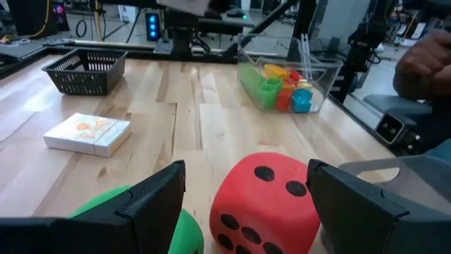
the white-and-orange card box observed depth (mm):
313
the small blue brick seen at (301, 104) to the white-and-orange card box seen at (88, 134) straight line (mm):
382
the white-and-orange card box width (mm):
97
